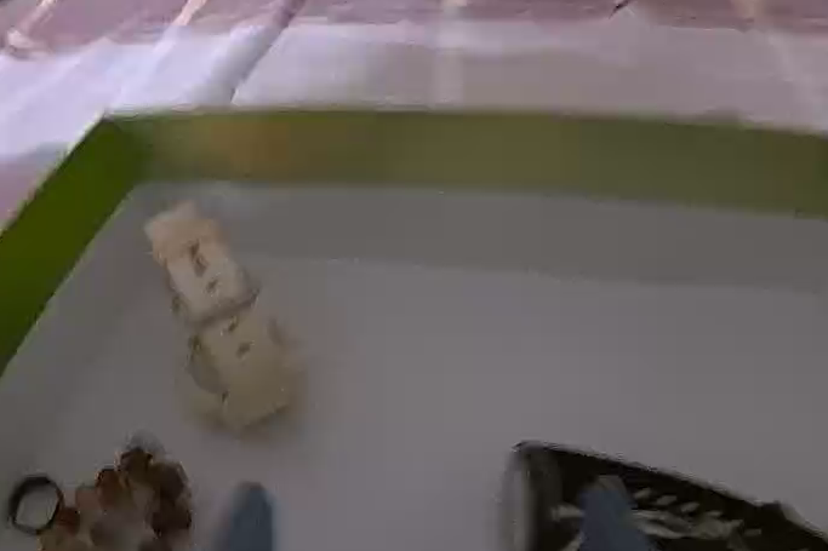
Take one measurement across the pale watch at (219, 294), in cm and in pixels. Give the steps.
True size ≈ 7.3 cm
Edges: (193, 208), (260, 424)
Size in pixels = √((260 − 193)² + (424 − 208)²) = 226 px
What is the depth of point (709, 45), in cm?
39.9
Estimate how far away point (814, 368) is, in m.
0.228
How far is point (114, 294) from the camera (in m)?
0.274
